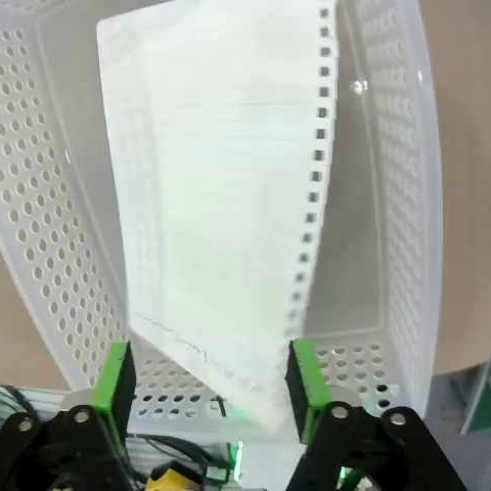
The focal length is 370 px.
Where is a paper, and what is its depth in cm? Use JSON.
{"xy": [219, 87], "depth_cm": 18.8}
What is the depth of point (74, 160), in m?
0.228
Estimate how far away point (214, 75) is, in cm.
18.5
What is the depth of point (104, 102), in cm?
20.3
